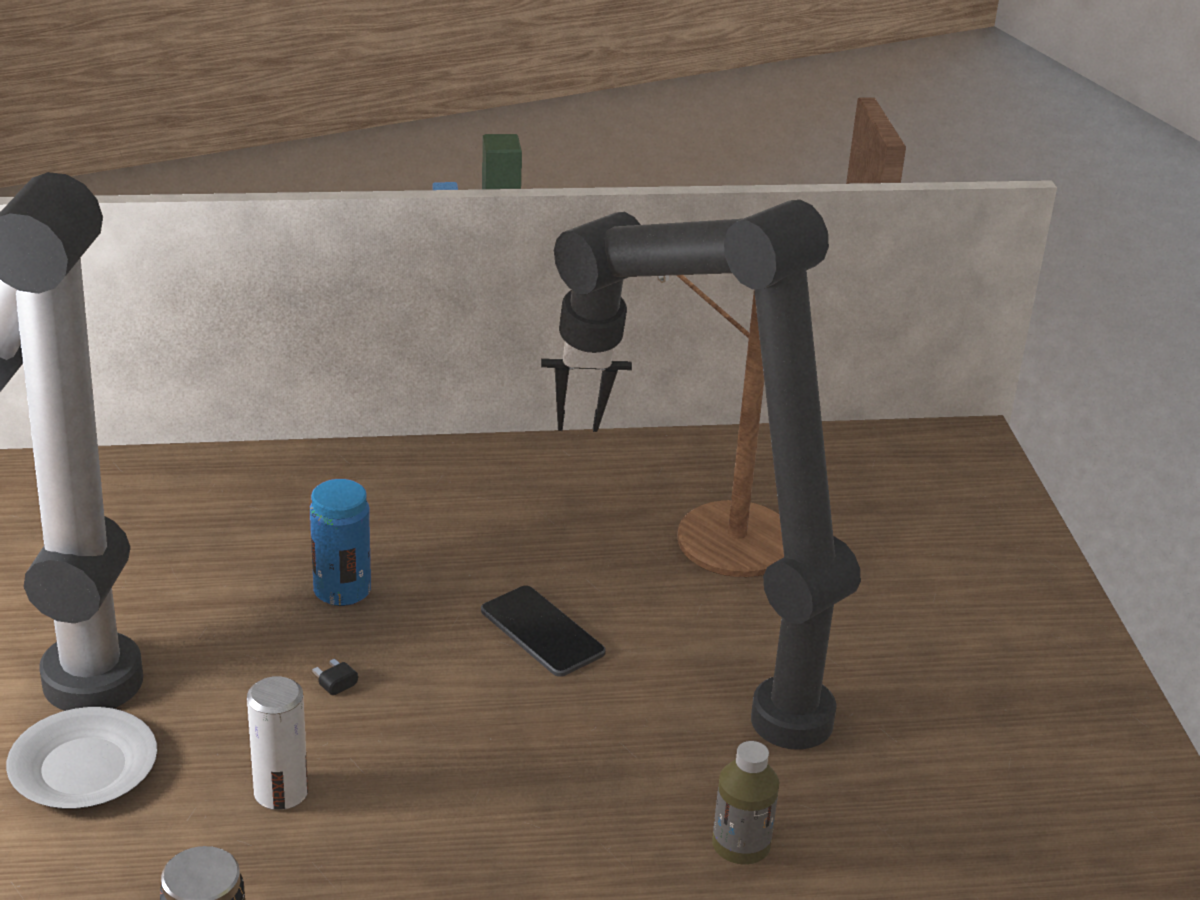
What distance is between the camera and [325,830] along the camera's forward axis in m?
1.83

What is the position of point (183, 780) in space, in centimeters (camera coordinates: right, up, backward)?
(-41.7, -33.1, -187.8)

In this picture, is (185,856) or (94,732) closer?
(185,856)

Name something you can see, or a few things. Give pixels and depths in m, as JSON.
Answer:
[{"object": "phone", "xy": [543, 630], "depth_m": 2.088}, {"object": "jar", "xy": [340, 542], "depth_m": 2.064}]

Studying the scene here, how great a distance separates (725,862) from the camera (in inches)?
71.69

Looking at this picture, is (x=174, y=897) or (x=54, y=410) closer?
(x=174, y=897)

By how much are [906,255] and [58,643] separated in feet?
3.71

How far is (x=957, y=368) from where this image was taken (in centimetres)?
247.5

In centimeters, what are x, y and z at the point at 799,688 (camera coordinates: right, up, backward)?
(20.5, -24.5, -193.2)

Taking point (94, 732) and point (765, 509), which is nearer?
point (94, 732)

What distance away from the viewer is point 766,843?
5.961 feet

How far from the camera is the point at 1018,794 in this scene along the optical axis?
6.297ft

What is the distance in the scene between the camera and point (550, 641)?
2073 mm

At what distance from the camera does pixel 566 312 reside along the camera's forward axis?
195.3 cm

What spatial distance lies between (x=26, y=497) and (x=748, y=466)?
0.87m

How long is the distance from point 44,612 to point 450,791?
44.6cm

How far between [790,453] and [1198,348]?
275.8 cm

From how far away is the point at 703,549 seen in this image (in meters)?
2.22
